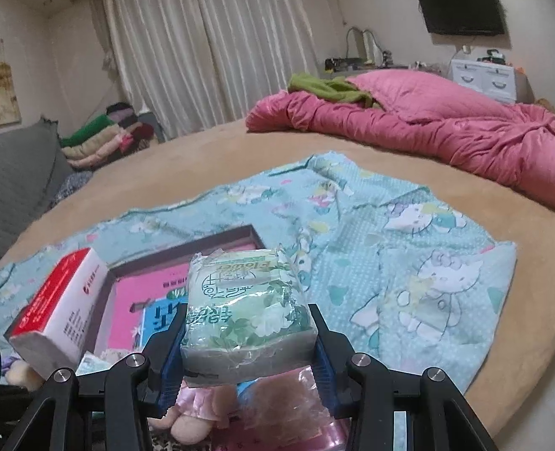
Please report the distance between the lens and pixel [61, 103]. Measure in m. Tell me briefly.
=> Depth: 1.81m.
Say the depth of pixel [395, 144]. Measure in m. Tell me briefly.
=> Depth: 0.60m.
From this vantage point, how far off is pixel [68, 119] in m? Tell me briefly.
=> Depth: 1.94m.
